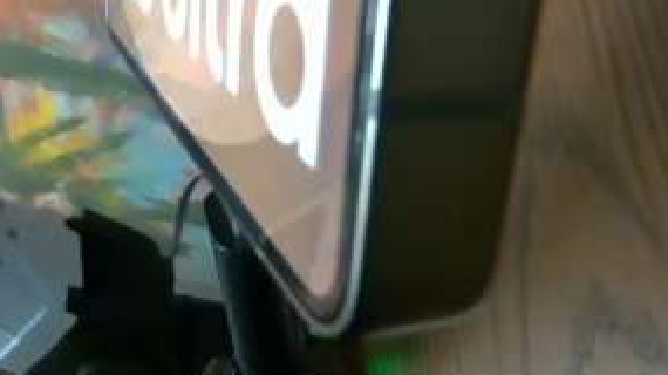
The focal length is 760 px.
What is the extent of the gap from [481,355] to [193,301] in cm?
15.0

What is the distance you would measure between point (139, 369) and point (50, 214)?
0.087 meters

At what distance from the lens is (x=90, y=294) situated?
0.348 metres

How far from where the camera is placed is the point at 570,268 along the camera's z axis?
1.085ft

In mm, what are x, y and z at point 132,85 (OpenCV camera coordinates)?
(-305, -154, 1118)

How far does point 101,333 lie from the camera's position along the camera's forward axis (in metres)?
0.351

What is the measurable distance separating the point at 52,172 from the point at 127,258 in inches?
39.71

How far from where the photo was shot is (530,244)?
350 millimetres

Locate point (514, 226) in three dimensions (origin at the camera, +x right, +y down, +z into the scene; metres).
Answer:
(0.081, 0.017, 0.360)

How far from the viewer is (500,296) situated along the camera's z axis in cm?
35.7

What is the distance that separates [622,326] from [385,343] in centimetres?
13.8

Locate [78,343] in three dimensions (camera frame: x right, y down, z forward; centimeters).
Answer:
(-11.8, 7.2, 34.5)

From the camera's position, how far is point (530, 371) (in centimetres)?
33.4

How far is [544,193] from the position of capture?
0.349 meters

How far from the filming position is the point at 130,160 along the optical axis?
4.230ft

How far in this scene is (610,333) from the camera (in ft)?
1.016

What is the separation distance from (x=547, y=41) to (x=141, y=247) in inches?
8.77
